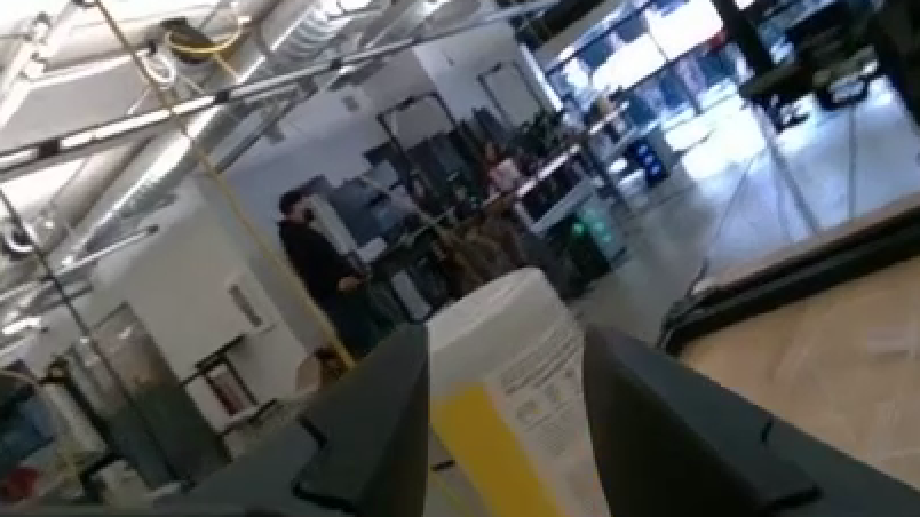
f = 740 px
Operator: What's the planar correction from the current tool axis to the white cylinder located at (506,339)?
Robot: In the gripper's own frame, pointing the fingers straight at the white cylinder located at (506,339) calls for a shift of 1.1in right and 5.8in down.
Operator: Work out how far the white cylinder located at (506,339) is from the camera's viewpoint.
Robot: The distance between the lens and the white cylinder located at (506,339) is 16.1in.
